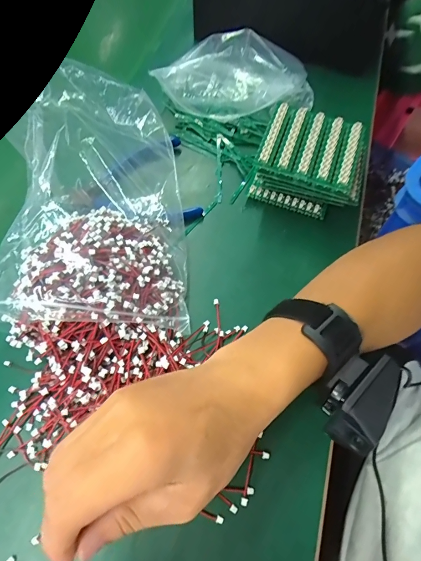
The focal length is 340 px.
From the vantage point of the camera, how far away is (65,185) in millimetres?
310

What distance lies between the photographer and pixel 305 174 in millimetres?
305

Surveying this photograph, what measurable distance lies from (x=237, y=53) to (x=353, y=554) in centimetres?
53.6

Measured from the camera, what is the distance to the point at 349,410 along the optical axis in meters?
0.206

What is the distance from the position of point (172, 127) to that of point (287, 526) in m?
0.410

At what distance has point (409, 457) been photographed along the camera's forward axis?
35.9 centimetres

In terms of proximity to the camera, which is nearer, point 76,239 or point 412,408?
point 76,239

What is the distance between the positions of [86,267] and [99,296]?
0.026m

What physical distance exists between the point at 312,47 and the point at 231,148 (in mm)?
354

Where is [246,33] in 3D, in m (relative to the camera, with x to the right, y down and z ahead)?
(0.040, -0.271, 0.373)

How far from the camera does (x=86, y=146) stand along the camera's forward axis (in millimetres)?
285

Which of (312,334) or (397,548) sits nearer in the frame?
(312,334)

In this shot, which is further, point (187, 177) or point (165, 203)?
point (187, 177)

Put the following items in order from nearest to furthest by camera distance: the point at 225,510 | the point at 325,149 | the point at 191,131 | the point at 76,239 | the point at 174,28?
the point at 225,510 < the point at 76,239 < the point at 325,149 < the point at 191,131 < the point at 174,28

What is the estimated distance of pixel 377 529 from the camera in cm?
32.9

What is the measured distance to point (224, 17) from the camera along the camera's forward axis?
0.544 metres

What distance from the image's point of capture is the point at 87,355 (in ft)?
0.844

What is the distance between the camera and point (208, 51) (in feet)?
1.296

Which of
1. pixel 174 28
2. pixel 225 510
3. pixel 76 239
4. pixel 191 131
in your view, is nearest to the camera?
pixel 225 510

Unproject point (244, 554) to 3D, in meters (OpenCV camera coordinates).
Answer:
(0.024, 0.193, 0.241)

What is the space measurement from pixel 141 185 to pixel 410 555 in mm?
432

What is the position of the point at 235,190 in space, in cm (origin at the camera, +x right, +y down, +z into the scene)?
(2.6, -9.6, 36.4)

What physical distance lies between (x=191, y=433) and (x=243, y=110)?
14.41 inches
